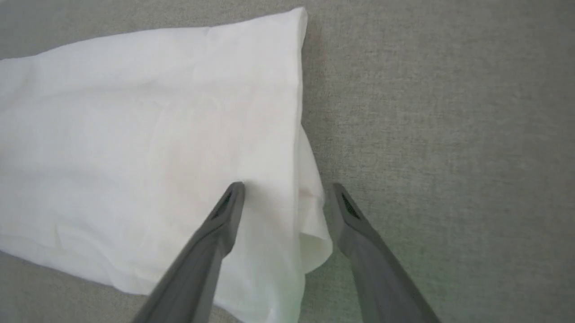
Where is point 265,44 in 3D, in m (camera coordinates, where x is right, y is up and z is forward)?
(-0.013, 0.075, 0.141)

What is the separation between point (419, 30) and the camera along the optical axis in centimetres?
13.9

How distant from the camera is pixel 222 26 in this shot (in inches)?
6.14

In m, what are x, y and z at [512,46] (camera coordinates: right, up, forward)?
(0.135, 0.069, 0.124)

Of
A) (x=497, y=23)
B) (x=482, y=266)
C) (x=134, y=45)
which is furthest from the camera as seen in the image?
(x=134, y=45)

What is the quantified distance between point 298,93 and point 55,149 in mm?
201

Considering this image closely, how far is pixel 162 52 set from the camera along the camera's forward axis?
16.7cm

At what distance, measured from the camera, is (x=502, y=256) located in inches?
3.98

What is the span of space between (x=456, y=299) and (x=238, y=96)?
0.16 m

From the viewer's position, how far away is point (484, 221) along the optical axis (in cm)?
10.6

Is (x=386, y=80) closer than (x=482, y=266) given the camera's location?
No

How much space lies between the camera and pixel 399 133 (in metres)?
0.12

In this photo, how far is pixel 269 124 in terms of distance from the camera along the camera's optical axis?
0.411 ft

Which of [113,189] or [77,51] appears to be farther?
[77,51]

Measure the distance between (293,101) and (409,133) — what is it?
2.65 inches

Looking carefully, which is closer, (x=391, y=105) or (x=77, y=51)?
(x=391, y=105)

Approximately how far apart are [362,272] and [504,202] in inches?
3.65

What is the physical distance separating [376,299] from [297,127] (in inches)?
3.32

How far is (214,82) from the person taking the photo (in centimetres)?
14.9

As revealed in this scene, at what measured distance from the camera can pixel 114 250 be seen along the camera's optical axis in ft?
0.48

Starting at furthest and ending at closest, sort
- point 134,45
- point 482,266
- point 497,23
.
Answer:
point 134,45
point 497,23
point 482,266

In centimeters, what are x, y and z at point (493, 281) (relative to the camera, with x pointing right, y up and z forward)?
(9.8, -5.7, 10.0)

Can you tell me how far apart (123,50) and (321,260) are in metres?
0.22
